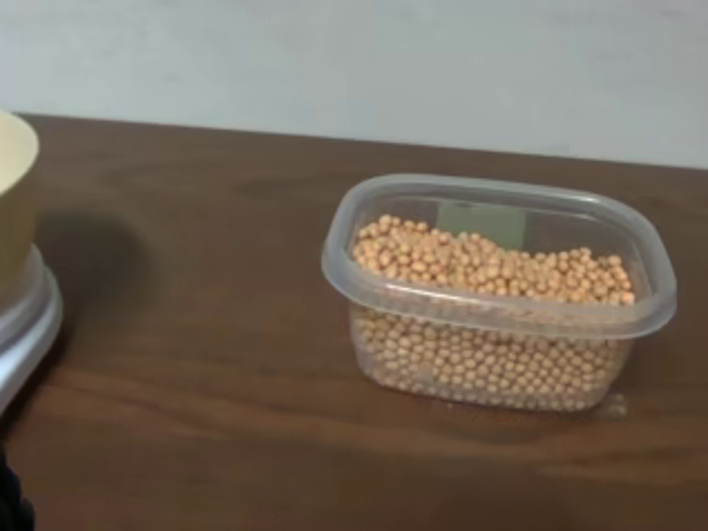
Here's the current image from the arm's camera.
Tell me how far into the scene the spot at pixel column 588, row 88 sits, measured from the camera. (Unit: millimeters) 576
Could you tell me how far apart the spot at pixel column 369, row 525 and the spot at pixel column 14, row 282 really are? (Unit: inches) 7.8
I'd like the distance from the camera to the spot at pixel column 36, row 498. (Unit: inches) 11.6
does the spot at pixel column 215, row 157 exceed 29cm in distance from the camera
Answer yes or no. Yes
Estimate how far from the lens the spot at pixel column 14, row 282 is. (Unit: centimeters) 34.2
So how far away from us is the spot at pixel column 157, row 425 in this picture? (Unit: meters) 0.332
